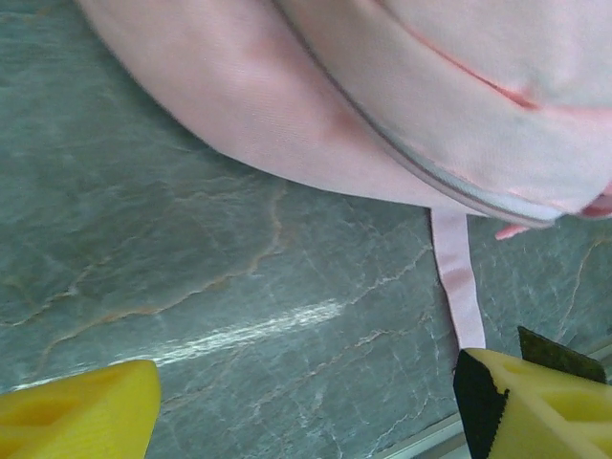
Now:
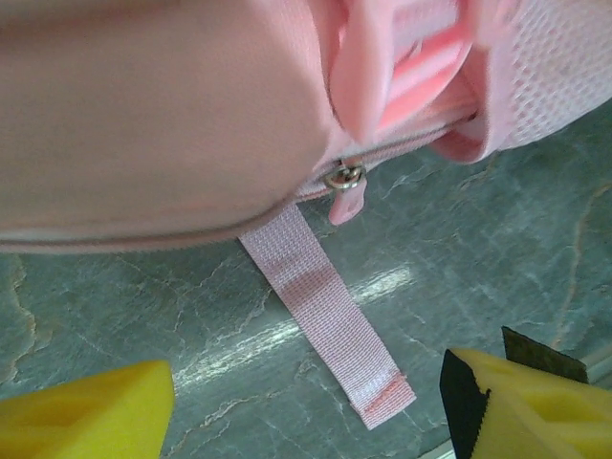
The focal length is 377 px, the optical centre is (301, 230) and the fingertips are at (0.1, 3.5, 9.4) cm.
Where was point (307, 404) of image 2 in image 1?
[420, 345]
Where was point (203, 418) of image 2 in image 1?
[358, 339]
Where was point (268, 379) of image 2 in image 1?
[403, 319]
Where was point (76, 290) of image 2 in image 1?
[312, 215]
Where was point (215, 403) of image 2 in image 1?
[368, 329]
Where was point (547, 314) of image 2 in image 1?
[556, 318]
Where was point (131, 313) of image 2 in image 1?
[339, 243]
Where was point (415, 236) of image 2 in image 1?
[503, 241]
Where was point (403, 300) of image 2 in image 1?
[487, 284]
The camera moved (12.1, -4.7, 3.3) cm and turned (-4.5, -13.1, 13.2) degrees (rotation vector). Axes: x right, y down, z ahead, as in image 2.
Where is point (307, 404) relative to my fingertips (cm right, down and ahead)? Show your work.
Match in image 1: (420, 345)
Lens distortion: small
Without the rotation = (420, 345) rotated by (4.5, 13.1, -13.2) degrees = (543, 281)
Shift in x = 543 - 307 = 236 px
Pixels from centre = 543 - 301 = 242 px
Depth = (focal length * move right - pixels from centre * move ahead) / shift = (377 * 12.1 - 242 * 3.3) / 236 = (4561.7 - 798.6) / 236 = 3763.1 / 236 = 15.9 cm
Right of the camera = (x - centre x) * depth / focal length = (307 - 301) * 15.9 / 377 = 0.3 cm
Down from the camera = (y - centre y) * depth / focal length = (404 - 230) * 15.9 / 377 = 7.3 cm
From the fingertips = (right, down, depth) - fingertips = (0.3, 7.3, 15.9) - (0.1, 3.5, 9.4) = (0.2, 3.8, 6.5) cm
Would closing now pinch that exact spot? no
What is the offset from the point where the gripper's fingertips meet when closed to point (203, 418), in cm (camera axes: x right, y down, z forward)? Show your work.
Match in image 1: (358, 339)
Lens distortion: small
Without the rotation = (358, 339) rotated by (4.5, 13.1, -13.2) degrees = (470, 287)
Shift in x = 470 - 203 = 267 px
Pixels from centre = 470 - 301 = 169 px
Depth = (focal length * move right - pixels from centre * move ahead) / shift = (377 * 12.1 - 169 * 3.3) / 267 = (4561.7 - 557.7) / 267 = 4004 / 267 = 15.0 cm
Right of the camera = (x - centre x) * depth / focal length = (203 - 301) * 15.0 / 377 = -3.9 cm
Down from the camera = (y - centre y) * depth / focal length = (418 - 230) * 15.0 / 377 = 7.5 cm
From the fingertips = (right, down, depth) - fingertips = (-3.9, 7.5, 15.0) - (0.1, 3.5, 9.4) = (-4.0, 4.0, 5.6) cm
Would closing now pinch that exact spot? no
